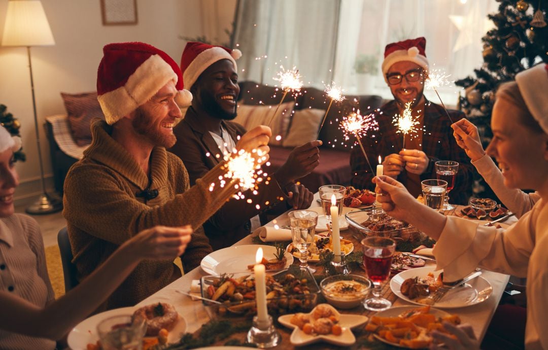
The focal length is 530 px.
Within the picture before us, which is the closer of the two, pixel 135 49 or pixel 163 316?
pixel 163 316

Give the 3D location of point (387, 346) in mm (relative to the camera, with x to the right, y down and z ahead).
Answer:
(277, 419, 1285)

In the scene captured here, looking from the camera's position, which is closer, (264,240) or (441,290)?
(441,290)

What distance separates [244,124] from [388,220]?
351 cm

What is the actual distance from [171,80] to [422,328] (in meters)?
1.33

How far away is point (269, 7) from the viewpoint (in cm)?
624

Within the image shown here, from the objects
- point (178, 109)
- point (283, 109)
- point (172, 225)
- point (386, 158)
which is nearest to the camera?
point (172, 225)

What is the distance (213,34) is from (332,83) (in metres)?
2.15

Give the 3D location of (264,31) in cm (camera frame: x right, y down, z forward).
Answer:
(-12, -172, 634)

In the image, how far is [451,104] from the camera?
16.7 feet

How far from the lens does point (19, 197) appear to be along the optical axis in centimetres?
555

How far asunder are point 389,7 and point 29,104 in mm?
3885

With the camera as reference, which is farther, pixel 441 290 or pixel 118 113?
pixel 118 113

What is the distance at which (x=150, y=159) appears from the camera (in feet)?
7.11

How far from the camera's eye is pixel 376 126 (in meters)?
3.24

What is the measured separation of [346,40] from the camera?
227 inches

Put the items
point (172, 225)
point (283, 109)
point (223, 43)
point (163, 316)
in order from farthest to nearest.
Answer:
point (223, 43) > point (283, 109) > point (172, 225) > point (163, 316)

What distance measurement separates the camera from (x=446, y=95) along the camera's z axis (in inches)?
204

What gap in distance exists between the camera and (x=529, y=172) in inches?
56.7

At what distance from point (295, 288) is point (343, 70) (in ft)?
15.1

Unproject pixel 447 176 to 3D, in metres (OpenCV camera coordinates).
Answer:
(0.76, 0.01, 2.31)

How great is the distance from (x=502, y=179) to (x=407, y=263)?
1.99 feet

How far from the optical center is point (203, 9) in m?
7.05
